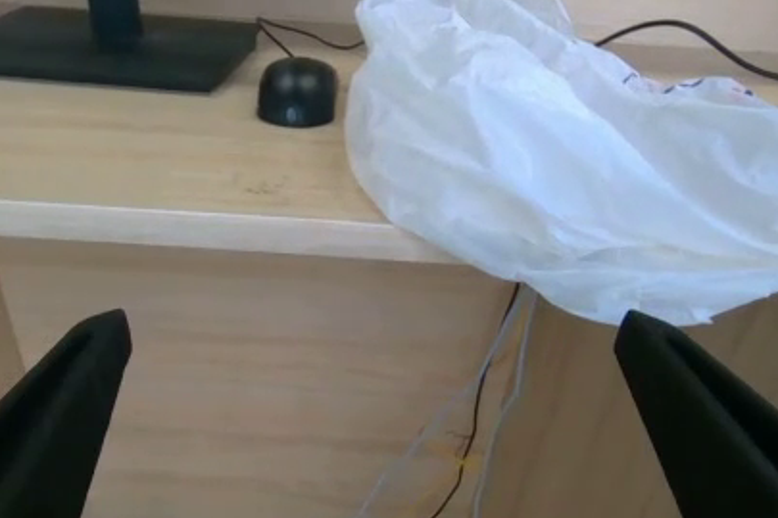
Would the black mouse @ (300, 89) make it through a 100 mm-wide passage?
yes
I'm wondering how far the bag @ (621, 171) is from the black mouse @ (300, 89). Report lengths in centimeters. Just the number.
23.6
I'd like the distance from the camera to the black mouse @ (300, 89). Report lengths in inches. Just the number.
15.5
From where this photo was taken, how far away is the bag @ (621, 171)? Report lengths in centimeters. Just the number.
22.4
